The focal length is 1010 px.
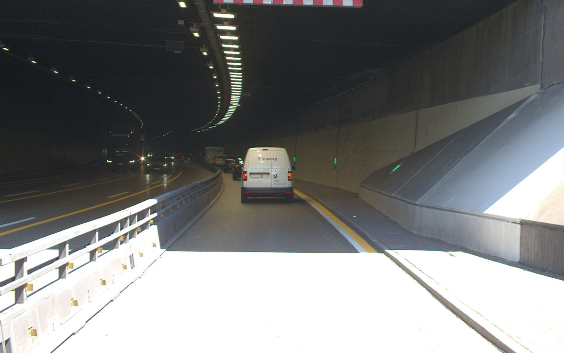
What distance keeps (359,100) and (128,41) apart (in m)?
15.3

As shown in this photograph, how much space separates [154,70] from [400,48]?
1691 centimetres

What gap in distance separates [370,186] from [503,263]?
2301 cm

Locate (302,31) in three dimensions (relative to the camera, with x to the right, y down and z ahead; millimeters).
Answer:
(611, -3867, 27740)

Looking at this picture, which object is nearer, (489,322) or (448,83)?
(489,322)

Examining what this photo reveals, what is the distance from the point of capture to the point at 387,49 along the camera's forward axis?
30745 mm

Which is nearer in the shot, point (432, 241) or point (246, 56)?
point (432, 241)

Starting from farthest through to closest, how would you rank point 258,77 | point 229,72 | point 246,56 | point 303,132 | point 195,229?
point 303,132, point 258,77, point 229,72, point 246,56, point 195,229

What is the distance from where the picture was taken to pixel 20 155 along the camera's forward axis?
6919cm

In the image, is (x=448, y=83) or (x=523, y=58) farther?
(x=448, y=83)

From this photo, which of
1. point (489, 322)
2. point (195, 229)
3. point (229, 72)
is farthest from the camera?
point (229, 72)

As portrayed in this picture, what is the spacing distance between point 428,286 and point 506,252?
357cm

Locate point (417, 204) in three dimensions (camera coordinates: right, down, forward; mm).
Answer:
(2851, 654, 20901)

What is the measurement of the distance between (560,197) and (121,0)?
44.2 feet

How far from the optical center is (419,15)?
78.6ft

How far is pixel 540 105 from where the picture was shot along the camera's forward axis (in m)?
19.1

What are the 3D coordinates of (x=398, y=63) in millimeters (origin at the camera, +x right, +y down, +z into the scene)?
(4141, -3800, 35101)

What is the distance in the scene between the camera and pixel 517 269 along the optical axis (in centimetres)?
1378

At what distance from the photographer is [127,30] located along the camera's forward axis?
98.7ft

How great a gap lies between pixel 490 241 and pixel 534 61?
232 inches

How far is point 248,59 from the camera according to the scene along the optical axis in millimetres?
36310

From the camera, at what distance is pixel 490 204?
646 inches

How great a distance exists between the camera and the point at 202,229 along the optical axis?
67.6ft
